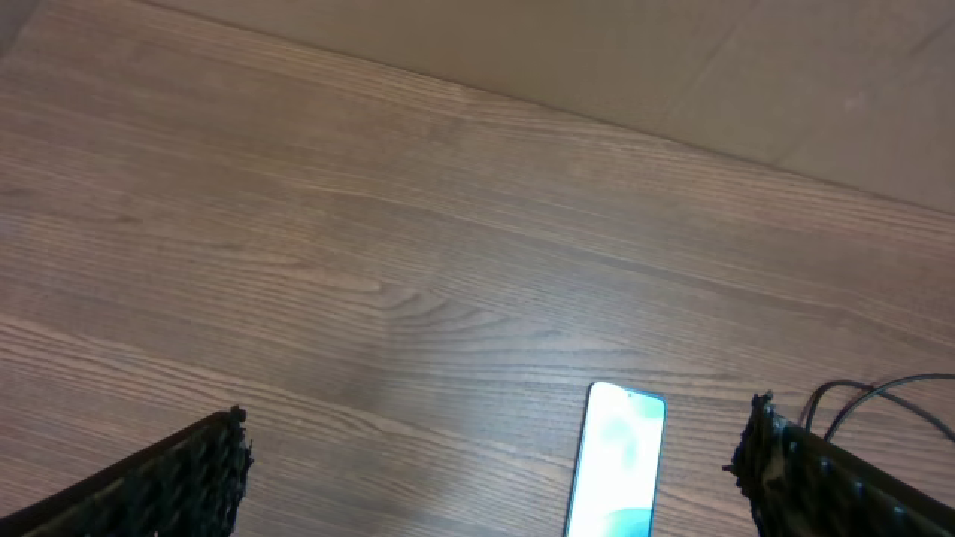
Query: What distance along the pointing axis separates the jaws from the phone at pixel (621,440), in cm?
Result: About 26.9 centimeters, forward only.
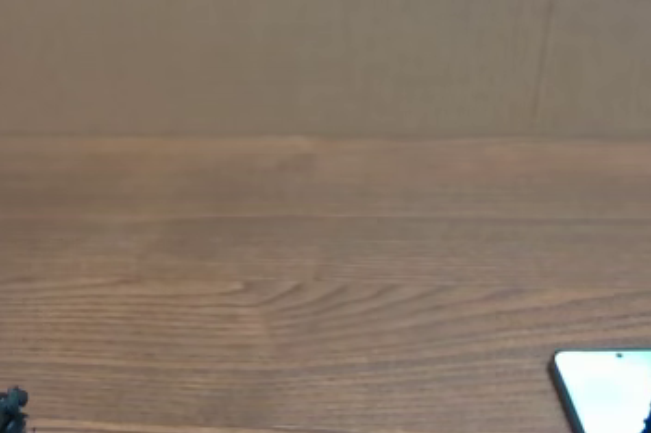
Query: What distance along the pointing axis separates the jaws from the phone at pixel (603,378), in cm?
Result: About 17.6 centimeters, forward only.
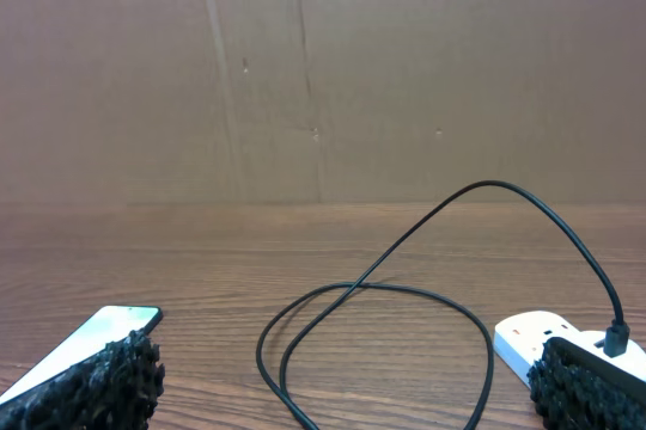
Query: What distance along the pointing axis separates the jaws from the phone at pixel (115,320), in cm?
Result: About 24.5 centimeters, forward only.
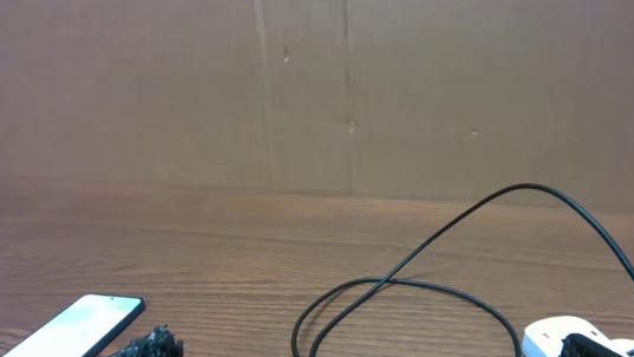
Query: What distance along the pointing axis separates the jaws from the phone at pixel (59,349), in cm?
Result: About 18.7 centimeters, forward only.
